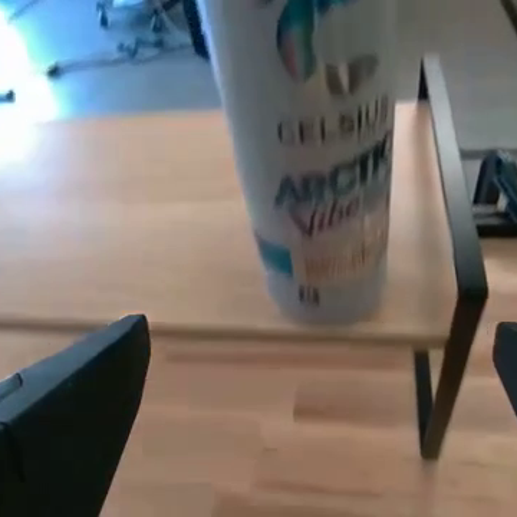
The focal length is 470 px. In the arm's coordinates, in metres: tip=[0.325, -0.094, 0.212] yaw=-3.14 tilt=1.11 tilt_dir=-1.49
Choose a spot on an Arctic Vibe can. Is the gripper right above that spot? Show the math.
Arctic Vibe can: at (300, 50)
Spot straight below the gripper: (354, 463)
Gap right in the picture ≈ -0.001 m
Gap up in the picture ≈ 0.062 m
Picture right, in the arm's axes = (cos(yaw), sin(yaw)) = (cos(-3.14), sin(-3.14)) = (-1.000, -0.002)
Picture up, in the arm's axes = (-sin(yaw), cos(yaw)) = (0.002, -1.000)
Move = gap right × picture right + gap up × picture up = -0.001 × (-1.000, -0.002) + 0.062 × (0.002, -1.000) = (0.001, -0.062) m
Goal = tip + move = (0.325, -0.094) + (0.001, -0.062) = (0.326, -0.156) m
Distance to move = √(0.001² + (-0.062)²) = 0.062 m
Lined up (within 0.02 m)? 0.062 ≥ 0.02, so no
